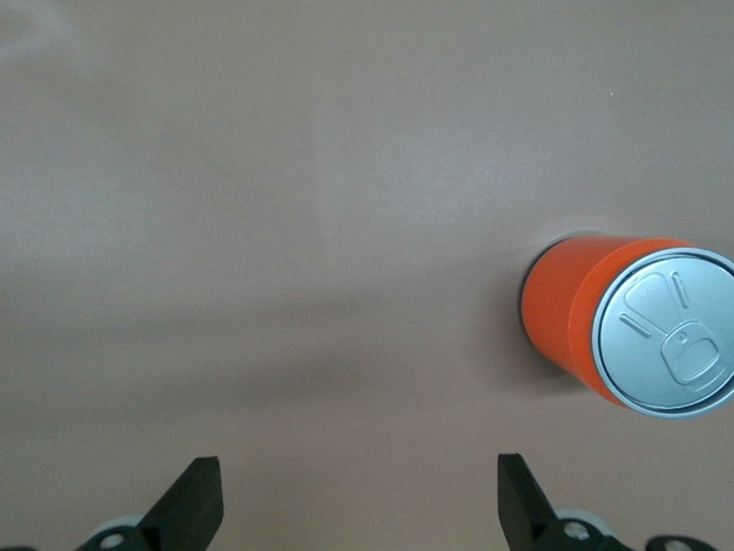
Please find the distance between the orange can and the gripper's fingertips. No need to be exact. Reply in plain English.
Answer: Around 15 in to the orange can.
